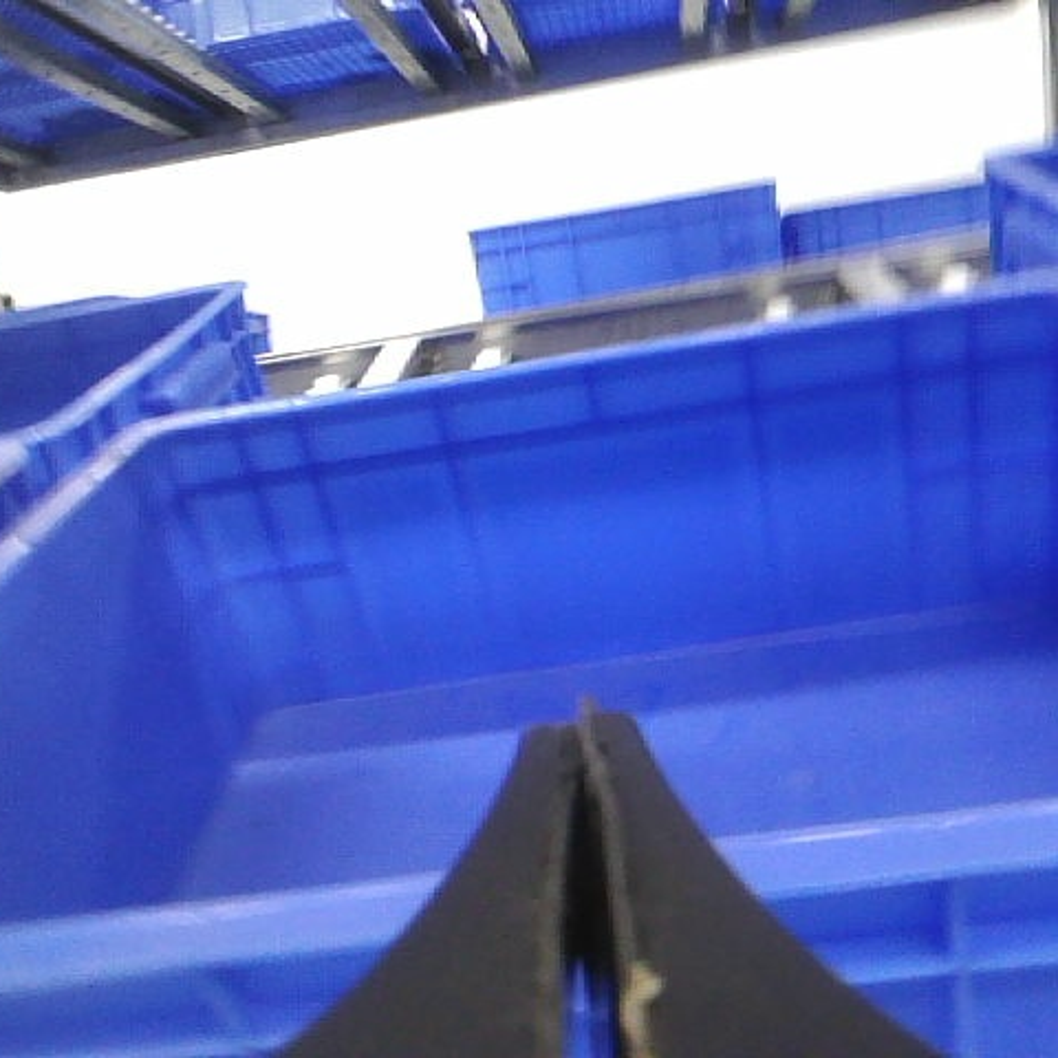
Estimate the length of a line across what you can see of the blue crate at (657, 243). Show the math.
Real size ≈ 41.9 cm
Opposite edges: (479, 273), (780, 224)
Size in the image = √((780 - 479)² + (273 - 224)²) = 305 px
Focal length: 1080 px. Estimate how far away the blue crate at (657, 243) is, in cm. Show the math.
Distance from the camera = focal length × real size / size in the image = 1080 × 41.9 / 305 = 148.4 cm
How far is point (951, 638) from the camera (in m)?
0.507
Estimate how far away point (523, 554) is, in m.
0.517
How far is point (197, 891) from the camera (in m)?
0.452
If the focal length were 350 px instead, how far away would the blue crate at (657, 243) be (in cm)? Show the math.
Distance from the camera = focal length × real size / size in the image = 350 × 41.9 / 305 = 48.1 cm
